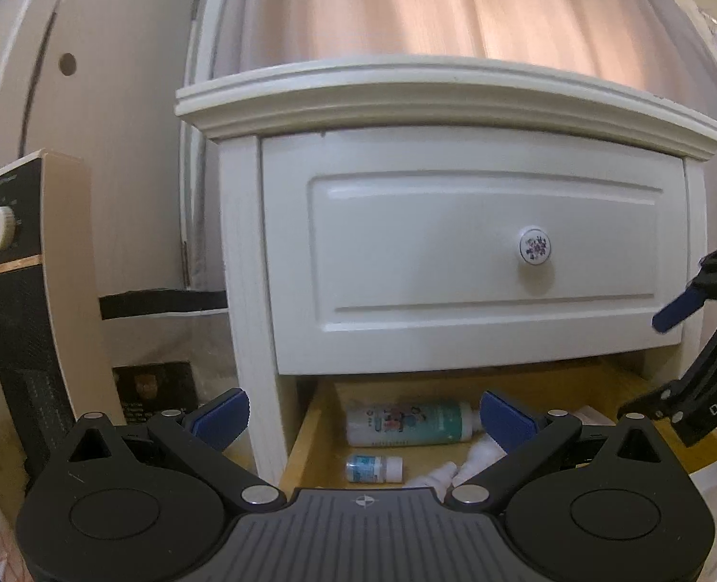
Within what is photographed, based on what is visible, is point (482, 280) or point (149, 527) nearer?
point (149, 527)

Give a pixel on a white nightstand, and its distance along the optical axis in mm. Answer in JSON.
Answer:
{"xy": [248, 279], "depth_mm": 263}

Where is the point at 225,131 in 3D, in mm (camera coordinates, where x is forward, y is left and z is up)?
(238, 100, 122)

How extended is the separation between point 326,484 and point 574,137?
371mm

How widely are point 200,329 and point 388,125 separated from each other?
317 millimetres

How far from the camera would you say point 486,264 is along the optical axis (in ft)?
0.839

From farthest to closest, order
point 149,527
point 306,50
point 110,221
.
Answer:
point 306,50, point 110,221, point 149,527

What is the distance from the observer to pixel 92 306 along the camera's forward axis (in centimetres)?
27.9

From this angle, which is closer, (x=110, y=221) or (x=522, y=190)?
(x=522, y=190)

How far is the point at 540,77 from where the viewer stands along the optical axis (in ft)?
0.669

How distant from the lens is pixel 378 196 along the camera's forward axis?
25.4cm

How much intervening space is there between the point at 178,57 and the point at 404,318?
0.909 metres

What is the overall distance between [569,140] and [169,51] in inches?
35.18

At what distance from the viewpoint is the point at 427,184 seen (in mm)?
253

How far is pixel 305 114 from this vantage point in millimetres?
233

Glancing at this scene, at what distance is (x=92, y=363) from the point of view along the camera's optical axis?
0.265 meters

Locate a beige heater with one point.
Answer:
(33, 279)

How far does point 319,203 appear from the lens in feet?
0.849

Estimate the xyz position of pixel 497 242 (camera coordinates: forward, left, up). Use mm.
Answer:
(253, -104, 37)
